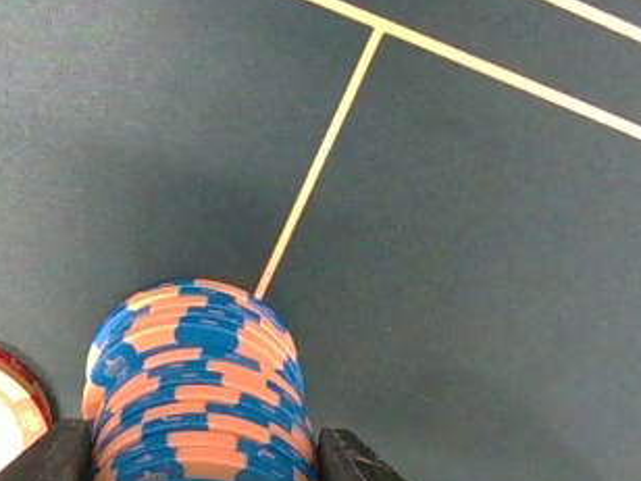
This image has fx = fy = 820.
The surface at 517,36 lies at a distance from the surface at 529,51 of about 0.3 cm.
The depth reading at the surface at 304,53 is 13.5 cm.
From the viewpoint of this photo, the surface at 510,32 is 13.6 cm away.
